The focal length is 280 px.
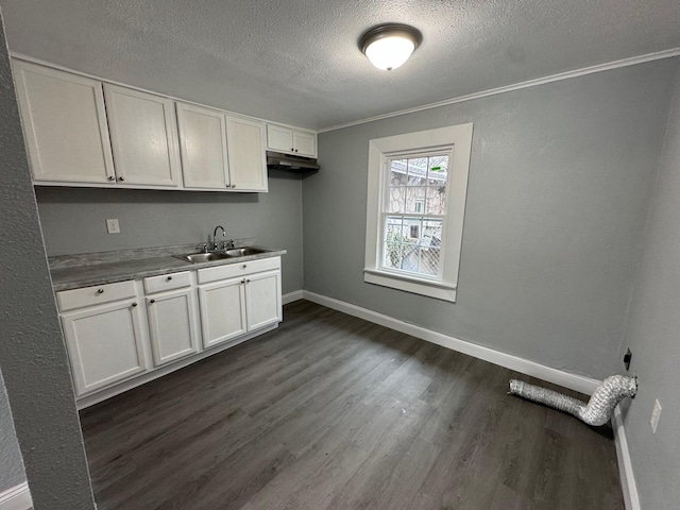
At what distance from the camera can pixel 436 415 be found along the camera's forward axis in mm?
1906

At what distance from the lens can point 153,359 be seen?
2.20m

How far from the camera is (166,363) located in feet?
7.46

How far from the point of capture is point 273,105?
2607 millimetres

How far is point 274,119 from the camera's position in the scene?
3033mm

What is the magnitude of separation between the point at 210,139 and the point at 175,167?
1.40 ft

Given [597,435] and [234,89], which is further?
[234,89]

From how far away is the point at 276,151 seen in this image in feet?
10.4

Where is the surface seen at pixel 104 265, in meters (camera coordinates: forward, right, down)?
(2.30, -1.94, 0.08)

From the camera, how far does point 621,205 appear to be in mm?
1865

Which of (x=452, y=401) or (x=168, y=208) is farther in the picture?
(x=168, y=208)

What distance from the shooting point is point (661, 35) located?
4.89 feet

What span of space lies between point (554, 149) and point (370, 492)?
251 centimetres

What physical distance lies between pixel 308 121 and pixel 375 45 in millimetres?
1743

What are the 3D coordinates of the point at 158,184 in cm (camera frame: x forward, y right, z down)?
(234, -151, -59)

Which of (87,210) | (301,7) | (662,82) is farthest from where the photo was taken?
(87,210)

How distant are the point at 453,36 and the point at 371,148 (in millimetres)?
1544

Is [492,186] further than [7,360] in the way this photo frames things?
Yes

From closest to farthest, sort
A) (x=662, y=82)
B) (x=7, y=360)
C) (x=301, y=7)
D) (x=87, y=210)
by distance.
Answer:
1. (x=7, y=360)
2. (x=301, y=7)
3. (x=662, y=82)
4. (x=87, y=210)

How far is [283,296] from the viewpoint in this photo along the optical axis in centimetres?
389

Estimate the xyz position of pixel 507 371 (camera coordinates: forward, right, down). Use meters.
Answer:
(2.40, 1.43, 1.00)

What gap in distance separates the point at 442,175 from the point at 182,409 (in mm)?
2889

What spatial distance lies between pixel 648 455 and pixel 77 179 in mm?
3582
